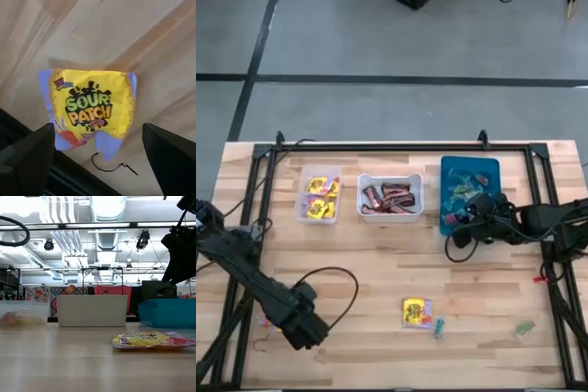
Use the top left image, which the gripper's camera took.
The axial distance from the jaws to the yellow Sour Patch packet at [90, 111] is 33 mm.
